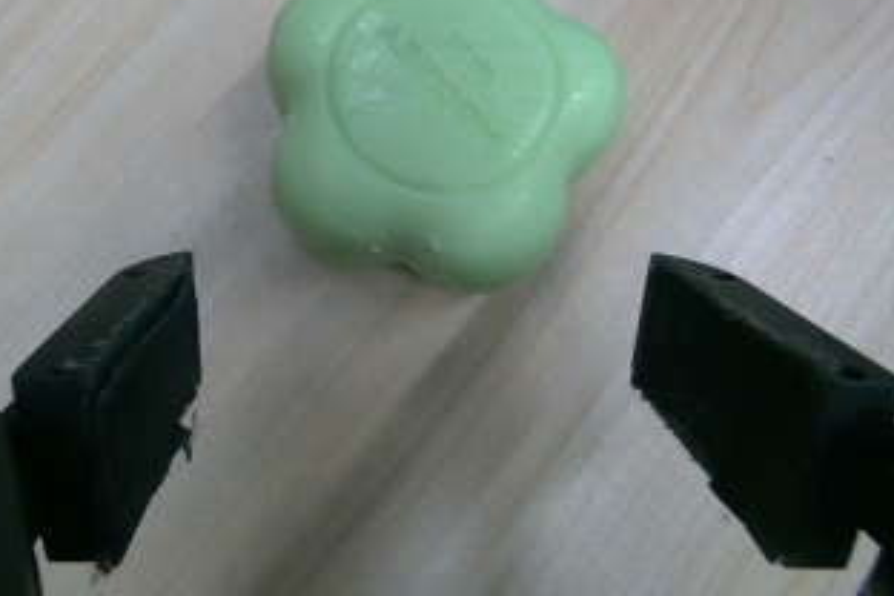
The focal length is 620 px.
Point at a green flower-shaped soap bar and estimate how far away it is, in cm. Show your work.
Location: (451, 90)
Opposite edges: (270, 62), (606, 147)
Size in pixels = sqrt((606 - 270)^2 + (147 - 62)^2) = 347 px
Actual size: about 6.0 cm
Depth = focal length * actual size / size in pixels = 620 * 6.0 / 347 = 10.7 cm
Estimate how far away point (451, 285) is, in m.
0.106
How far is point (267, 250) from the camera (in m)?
0.135
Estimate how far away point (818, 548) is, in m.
0.067
